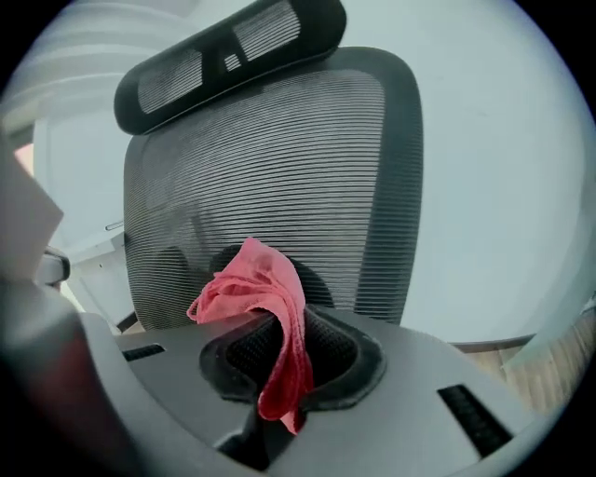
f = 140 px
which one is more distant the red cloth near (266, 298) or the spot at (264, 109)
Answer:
the spot at (264, 109)
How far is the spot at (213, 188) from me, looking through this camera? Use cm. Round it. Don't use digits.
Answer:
fourteen centimetres
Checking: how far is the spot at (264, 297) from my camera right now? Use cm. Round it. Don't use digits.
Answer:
ten centimetres
